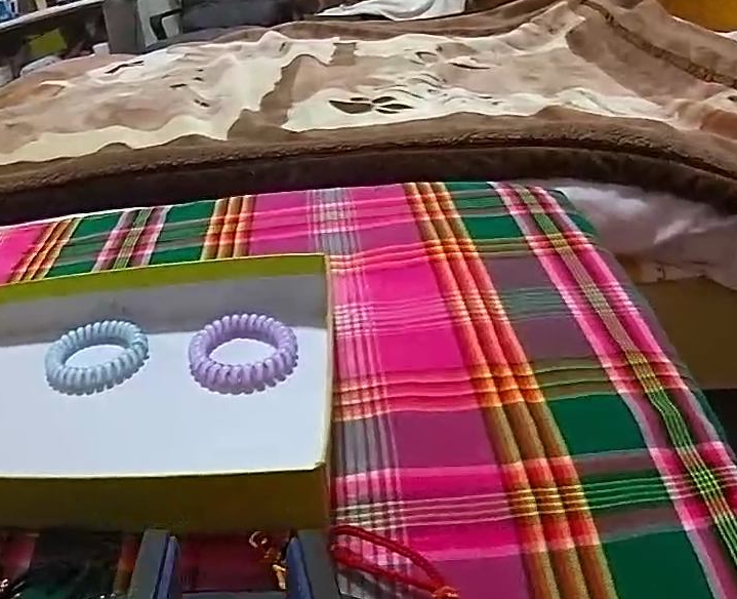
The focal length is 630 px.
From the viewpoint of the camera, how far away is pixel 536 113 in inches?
33.85

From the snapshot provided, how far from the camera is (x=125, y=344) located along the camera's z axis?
313 mm

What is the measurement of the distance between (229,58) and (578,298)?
1.214 meters

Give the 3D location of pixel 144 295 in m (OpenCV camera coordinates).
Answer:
(-0.120, -0.003, 0.325)

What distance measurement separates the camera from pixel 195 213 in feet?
1.502

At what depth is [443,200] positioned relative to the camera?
17.68 inches

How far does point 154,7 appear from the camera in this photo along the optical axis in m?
2.469

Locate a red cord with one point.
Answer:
(395, 570)

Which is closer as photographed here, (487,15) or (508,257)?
(508,257)

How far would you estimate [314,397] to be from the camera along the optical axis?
0.273 m

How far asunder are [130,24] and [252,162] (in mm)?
2179

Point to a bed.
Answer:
(384, 116)

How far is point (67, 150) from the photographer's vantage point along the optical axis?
83.6 centimetres

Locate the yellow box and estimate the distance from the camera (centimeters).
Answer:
(46, 489), 18.9 centimeters

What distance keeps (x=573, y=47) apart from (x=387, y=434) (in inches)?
56.69

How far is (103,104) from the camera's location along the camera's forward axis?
3.521ft

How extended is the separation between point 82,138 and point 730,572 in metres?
0.970

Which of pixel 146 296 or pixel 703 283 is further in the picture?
pixel 703 283

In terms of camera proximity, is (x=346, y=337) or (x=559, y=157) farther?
(x=559, y=157)

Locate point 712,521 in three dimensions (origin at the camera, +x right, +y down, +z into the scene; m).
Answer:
(0.138, 0.077, 0.208)
